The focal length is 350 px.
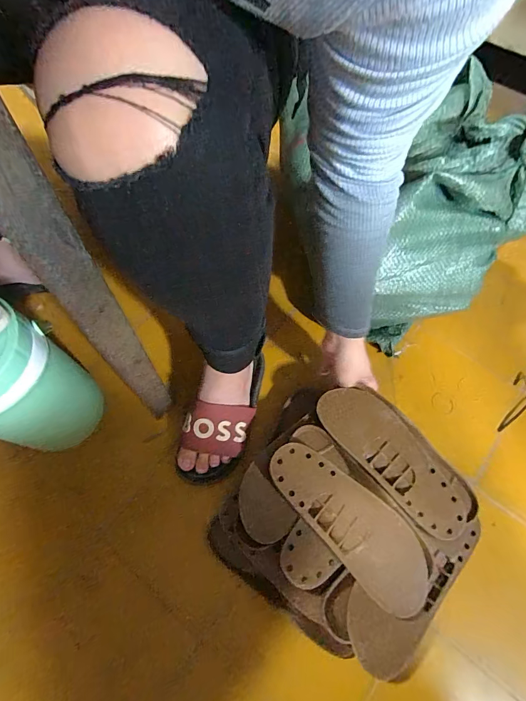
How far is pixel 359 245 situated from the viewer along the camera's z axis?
37.3 cm

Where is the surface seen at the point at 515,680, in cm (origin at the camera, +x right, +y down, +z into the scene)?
(32.8, 42.9, 45.9)

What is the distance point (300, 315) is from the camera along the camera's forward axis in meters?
0.658

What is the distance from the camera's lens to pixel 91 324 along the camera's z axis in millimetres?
302

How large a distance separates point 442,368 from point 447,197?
303 millimetres

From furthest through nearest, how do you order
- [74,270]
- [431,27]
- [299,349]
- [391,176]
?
[299,349] → [391,176] → [74,270] → [431,27]

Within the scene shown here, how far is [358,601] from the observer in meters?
0.434

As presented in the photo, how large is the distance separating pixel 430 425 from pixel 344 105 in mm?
508

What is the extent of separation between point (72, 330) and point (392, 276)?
1.742ft

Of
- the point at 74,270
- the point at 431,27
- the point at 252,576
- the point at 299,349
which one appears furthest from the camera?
the point at 299,349

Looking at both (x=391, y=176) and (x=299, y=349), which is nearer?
(x=391, y=176)

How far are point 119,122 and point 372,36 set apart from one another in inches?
5.10

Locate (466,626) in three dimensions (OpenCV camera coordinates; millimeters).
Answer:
(286, 389, 496)

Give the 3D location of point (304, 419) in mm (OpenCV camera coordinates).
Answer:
(62, 102, 525)

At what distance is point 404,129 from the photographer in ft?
0.850

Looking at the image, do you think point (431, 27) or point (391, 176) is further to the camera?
point (391, 176)

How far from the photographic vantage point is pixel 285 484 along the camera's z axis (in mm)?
455

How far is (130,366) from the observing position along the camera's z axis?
40.3 centimetres

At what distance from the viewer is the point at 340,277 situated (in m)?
0.399

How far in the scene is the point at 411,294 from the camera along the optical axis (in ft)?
1.637

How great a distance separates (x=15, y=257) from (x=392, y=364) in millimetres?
658

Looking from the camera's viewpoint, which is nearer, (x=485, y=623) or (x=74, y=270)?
(x=74, y=270)

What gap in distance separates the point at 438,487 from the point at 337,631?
22.2cm
